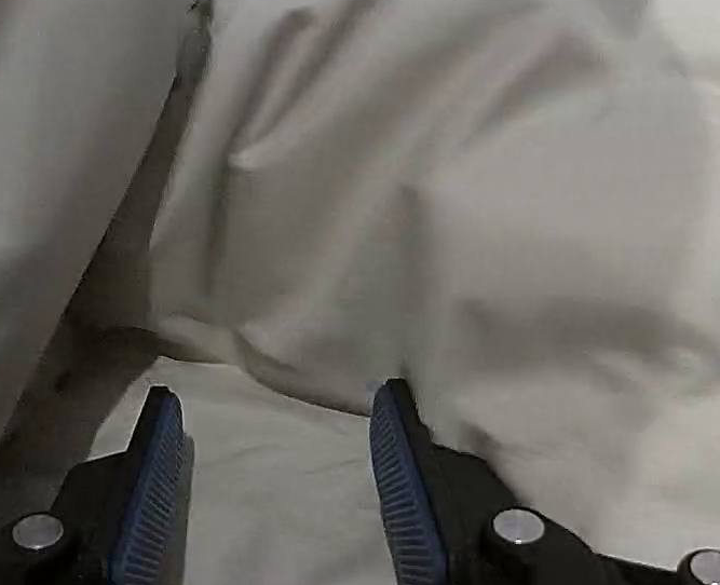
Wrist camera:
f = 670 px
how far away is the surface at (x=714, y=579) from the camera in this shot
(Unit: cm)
around 6.7 centimetres
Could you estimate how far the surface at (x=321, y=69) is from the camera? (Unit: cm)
around 14.1 centimetres
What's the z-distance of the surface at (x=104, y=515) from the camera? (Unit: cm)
around 7.7 centimetres
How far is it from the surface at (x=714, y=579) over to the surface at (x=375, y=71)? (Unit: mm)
around 117 millimetres
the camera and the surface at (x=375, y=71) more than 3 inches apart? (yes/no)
yes
